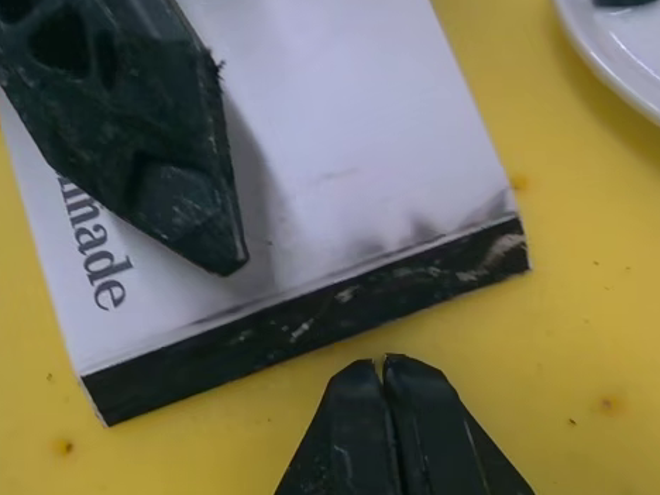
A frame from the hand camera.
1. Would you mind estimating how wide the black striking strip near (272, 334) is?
approx. 1.0 centimeters
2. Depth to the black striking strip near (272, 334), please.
approx. 9.9 centimeters
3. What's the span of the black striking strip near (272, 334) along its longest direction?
approx. 8.3 centimeters
